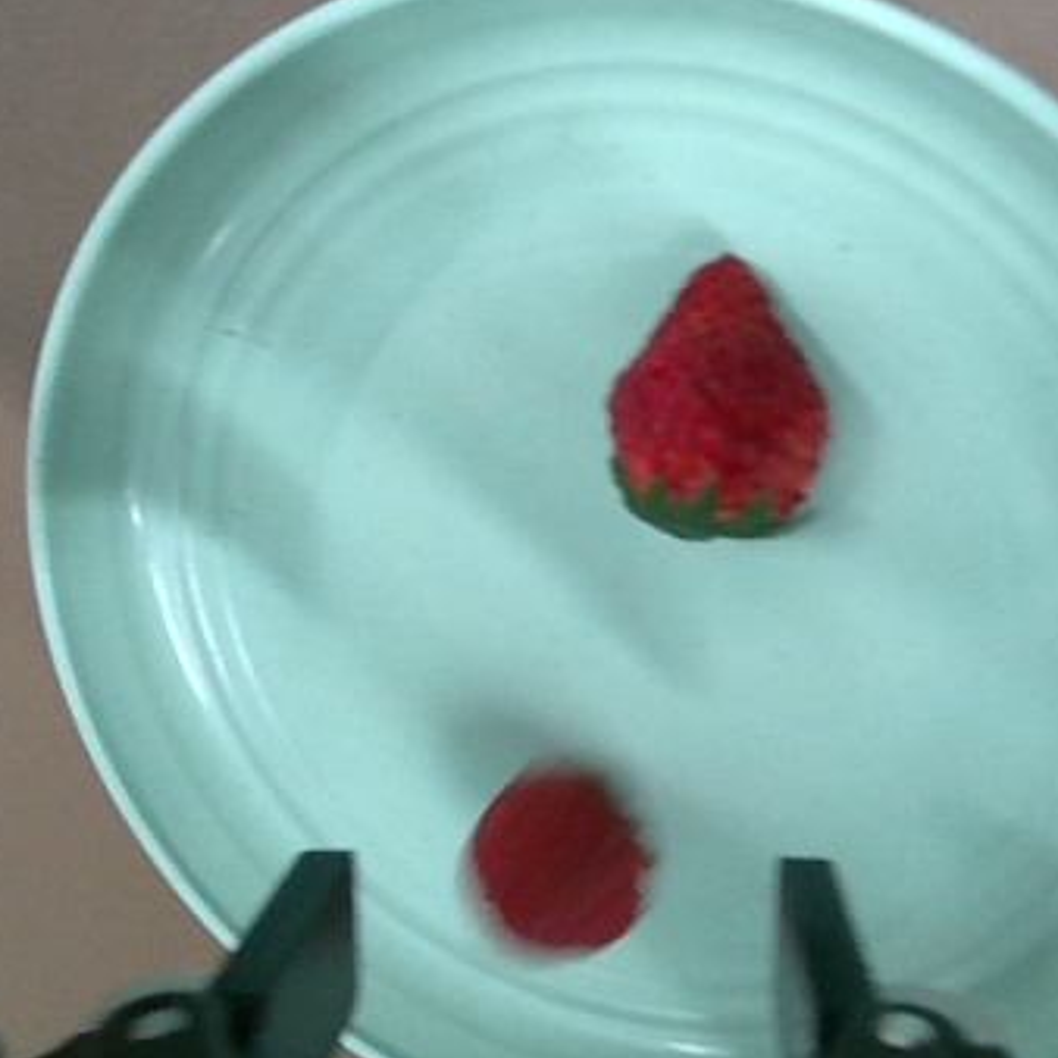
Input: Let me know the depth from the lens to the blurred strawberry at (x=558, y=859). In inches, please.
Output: approx. 8.4 inches
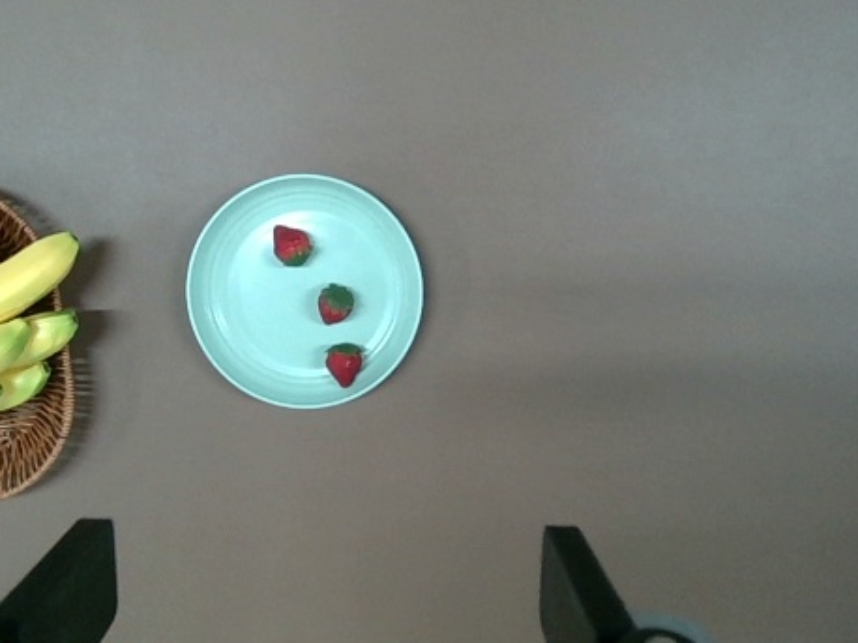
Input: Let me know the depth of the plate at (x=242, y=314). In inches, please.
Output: approx. 24.9 inches
